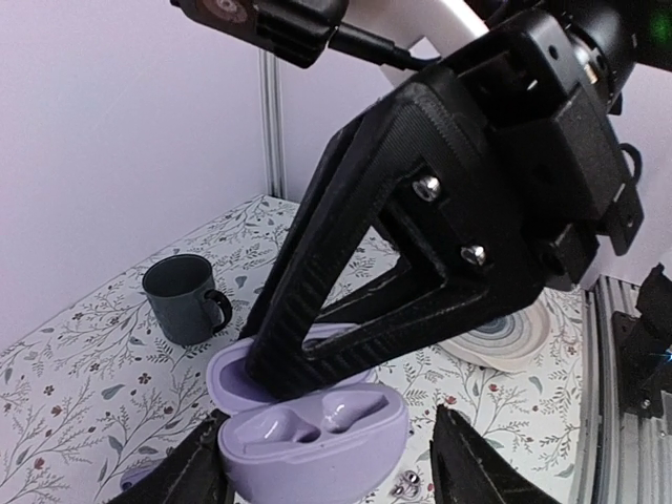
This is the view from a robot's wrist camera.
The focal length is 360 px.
camera to the dark mug seen at (184, 299) distance pls
(Unit: m) Answer in JSON.

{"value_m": 0.375}

Need to know if the charging case seen at (315, 436) is further from the camera than the spot at pixel (81, 148). Answer in JSON.

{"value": false}

Depth reading at the spot at pixel (87, 70)? (Unit: m) Answer in JSON.

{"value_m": 0.393}

Is the spot at pixel (549, 171) or is the spot at pixel (528, 465) the farther one from the camera? Answer in JSON.

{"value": "spot at pixel (528, 465)"}

Estimate the camera's range to the spot at pixel (253, 108). (Unit: m) Answer in JSON.

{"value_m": 0.724}

Please compute the straight-line distance between the charging case seen at (315, 436) and the dark mug seen at (184, 299). (Unit: m) Answer in JSON.

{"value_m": 0.339}

How much distance separates the camera from the spot at pixel (165, 102)? (Unit: m) Answer in JSON.

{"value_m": 0.532}

Give an estimate of the distance between the spot at pixel (549, 171) and the spot at pixel (87, 70). (Unit: m) Answer in JSON.

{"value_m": 0.572}

